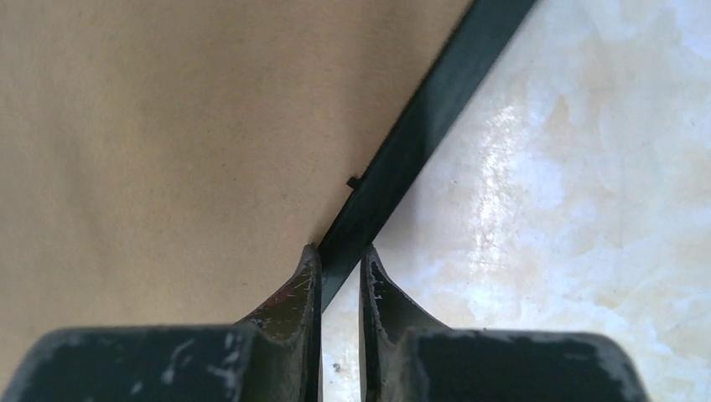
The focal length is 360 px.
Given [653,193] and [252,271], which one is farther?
[252,271]

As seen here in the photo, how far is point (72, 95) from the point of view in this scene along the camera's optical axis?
0.465 ft

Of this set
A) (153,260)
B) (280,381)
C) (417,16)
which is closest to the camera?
(280,381)

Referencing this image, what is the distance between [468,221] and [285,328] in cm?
9.7

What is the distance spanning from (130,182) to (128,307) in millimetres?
71

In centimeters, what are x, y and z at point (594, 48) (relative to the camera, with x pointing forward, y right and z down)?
(11.6, 7.7, -5.1)

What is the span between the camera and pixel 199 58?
131 millimetres

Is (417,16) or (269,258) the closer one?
(417,16)

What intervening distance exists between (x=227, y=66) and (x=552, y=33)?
4.43 inches

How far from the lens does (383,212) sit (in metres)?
0.14

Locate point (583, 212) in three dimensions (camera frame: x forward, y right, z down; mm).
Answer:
(137, 87, 3)

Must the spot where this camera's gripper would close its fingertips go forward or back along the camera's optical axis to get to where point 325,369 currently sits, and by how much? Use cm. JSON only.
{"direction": "back", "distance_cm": 7.1}

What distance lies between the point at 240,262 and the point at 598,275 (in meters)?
0.15

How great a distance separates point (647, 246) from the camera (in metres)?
0.14

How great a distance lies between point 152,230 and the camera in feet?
0.53

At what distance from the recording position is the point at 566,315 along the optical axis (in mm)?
155

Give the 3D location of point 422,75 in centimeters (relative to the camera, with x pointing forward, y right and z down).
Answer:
(12.7, 2.4, -4.5)

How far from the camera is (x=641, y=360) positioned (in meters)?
0.16

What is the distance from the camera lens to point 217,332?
3.3cm

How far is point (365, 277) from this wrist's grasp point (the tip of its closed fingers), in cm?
4.2

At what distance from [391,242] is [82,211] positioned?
0.460 ft

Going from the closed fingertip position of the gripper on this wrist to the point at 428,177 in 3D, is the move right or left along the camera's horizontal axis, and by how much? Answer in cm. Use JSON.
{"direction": "right", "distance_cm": 3.2}

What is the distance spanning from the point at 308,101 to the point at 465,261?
0.09 metres

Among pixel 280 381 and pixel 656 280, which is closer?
pixel 280 381

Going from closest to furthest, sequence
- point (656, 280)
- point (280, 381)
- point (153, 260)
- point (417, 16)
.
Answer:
point (280, 381) < point (417, 16) < point (656, 280) < point (153, 260)

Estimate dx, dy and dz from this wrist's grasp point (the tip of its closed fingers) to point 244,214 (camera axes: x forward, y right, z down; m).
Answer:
(0.010, -0.045, -0.015)

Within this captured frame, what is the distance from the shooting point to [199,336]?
3.3cm
